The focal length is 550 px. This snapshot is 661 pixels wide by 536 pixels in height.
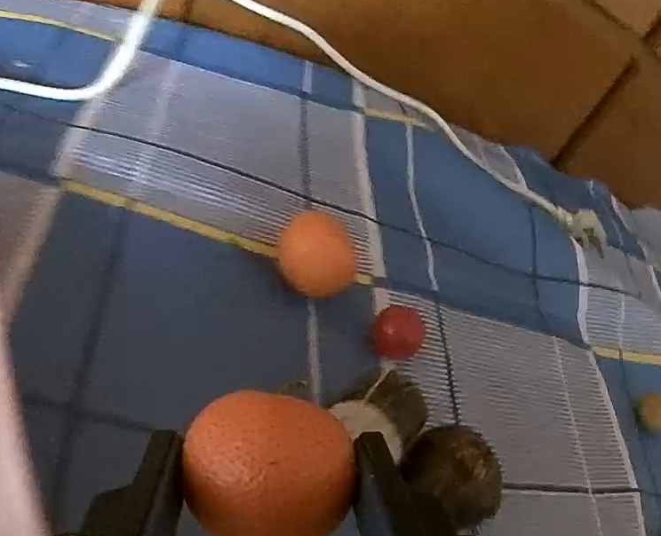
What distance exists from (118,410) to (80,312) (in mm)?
44

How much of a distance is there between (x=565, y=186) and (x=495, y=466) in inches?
15.17

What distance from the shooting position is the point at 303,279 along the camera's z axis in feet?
0.81

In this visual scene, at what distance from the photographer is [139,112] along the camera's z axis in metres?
0.29

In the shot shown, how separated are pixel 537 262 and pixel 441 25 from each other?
0.21 meters

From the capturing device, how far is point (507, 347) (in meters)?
0.31

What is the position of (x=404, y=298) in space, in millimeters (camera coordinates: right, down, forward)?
(40, 16, 295)

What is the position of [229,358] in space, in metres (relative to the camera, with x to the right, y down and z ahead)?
(-0.041, 0.038, 0.220)

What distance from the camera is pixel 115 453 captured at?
0.17 meters

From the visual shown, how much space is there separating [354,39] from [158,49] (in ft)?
0.55

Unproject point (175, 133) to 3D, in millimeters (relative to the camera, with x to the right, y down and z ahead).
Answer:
(-87, -78, 296)

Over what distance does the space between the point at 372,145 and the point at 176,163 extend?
0.501ft

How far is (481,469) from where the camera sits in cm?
21.1

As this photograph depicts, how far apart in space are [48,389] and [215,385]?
0.216 feet

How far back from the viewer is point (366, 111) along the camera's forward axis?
0.39m

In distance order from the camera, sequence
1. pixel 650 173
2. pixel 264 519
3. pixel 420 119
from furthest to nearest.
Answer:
1. pixel 650 173
2. pixel 420 119
3. pixel 264 519

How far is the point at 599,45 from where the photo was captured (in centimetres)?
44.1

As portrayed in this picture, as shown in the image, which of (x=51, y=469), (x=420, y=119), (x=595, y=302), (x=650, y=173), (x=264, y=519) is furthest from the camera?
(x=650, y=173)

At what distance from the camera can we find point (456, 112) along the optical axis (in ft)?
1.61

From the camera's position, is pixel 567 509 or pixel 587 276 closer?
pixel 567 509

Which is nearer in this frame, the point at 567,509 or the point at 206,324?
the point at 206,324

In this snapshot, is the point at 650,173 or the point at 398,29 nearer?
the point at 398,29

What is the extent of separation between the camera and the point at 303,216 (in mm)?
253
